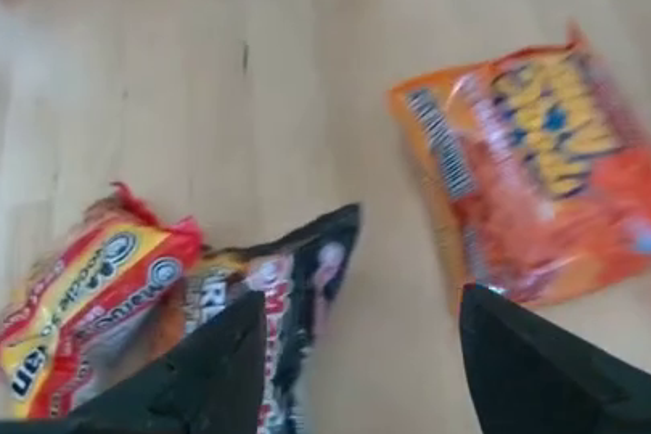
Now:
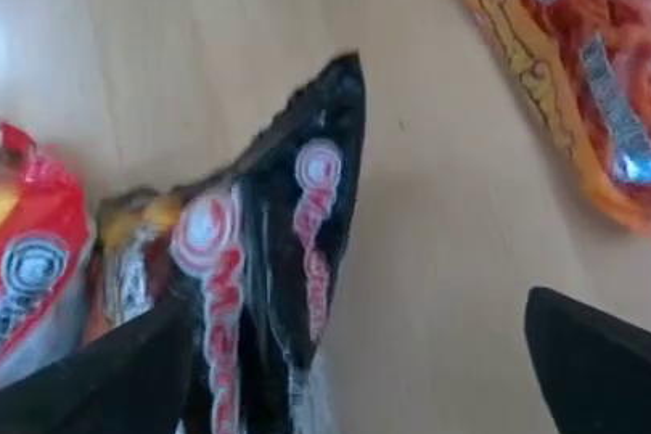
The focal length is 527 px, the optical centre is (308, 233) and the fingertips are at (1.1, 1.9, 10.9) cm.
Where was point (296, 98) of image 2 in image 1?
[321, 218]
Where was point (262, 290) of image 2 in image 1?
[298, 309]
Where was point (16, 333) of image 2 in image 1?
[140, 306]
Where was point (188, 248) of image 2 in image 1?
[261, 281]
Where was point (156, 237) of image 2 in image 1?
[232, 272]
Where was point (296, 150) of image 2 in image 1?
[323, 244]
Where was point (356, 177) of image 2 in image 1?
[351, 267]
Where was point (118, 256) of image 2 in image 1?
[200, 279]
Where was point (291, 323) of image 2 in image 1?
[309, 329]
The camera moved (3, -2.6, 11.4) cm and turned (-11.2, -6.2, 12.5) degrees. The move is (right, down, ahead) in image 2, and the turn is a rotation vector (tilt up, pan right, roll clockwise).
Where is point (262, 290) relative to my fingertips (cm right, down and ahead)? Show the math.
Match in image 1: (298, 309)
Lens distortion: small
Corrected for the turn = (298, 309) rotated by (11.2, 6.2, -12.5) degrees = (360, 200)
Shift in x = 360 - 262 = 98 px
Pixels from centre = 360 - 308 = 52 px
Depth = (focal length * move right - pixels from centre * move ahead) / shift = (527 * 3 - 52 * 11.4) / 98 = (1581 - 592.8) / 98 = 988.2 / 98 = 10.1 cm
Right of the camera = (x - centre x) * depth / focal length = (262 - 308) * 10.1 / 527 = -0.9 cm
Down from the camera = (y - centre y) * depth / focal length = (290 - 233) * 10.1 / 527 = 1.1 cm
From the fingertips = (right, down, depth) - fingertips = (-0.9, 1.1, 10.1) - (1.1, 1.9, 10.9) = (-2.0, -0.8, -0.8) cm
Between the fingers? yes
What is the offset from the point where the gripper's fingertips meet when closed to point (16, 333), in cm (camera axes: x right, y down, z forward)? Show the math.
Match in image 1: (140, 306)
Lens distortion: small
Corrected for the turn = (140, 306) rotated by (11.2, 6.2, -12.5) degrees = (210, 230)
Shift in x = 210 - 16 = 194 px
Pixels from centre = 210 - 308 = -98 px
Depth = (focal length * move right - pixels from centre * move ahead) / shift = (527 * 3 - (-98) * 11.4) / 194 = (1581 - (-1117.2)) / 194 = 2698.2 / 194 = 13.9 cm
Right of the camera = (x - centre x) * depth / focal length = (16 - 308) * 13.9 / 527 = -7.7 cm
Down from the camera = (y - centre y) * depth / focal length = (333 - 233) * 13.9 / 527 = 2.6 cm
From the fingertips = (right, down, depth) - fingertips = (-7.7, 2.6, 13.9) - (1.1, 1.9, 10.9) = (-8.8, 0.7, 3.0) cm
Between the fingers? no
